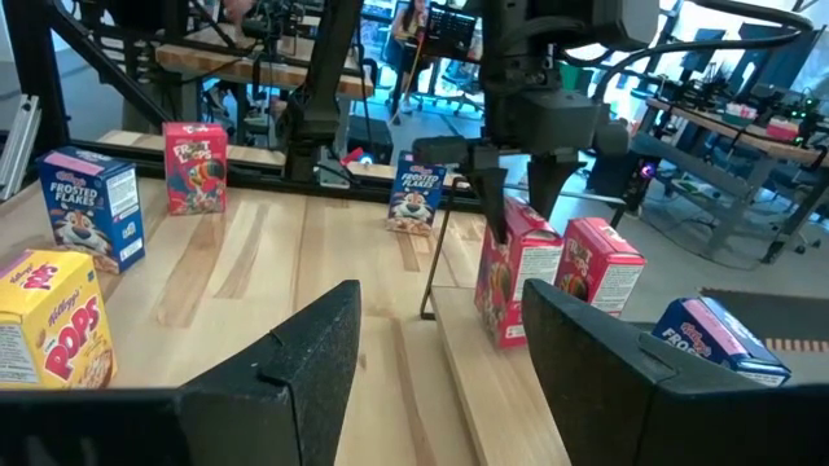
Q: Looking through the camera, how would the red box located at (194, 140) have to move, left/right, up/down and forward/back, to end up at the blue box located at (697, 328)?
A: 49.5 cm to the right, 19.0 cm down, 24.6 cm back.
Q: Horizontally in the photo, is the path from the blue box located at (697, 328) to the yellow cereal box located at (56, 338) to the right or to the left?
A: Left.
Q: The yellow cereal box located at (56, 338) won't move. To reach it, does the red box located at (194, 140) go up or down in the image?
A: Down.
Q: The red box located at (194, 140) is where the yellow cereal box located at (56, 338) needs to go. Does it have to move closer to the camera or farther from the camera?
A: Farther.
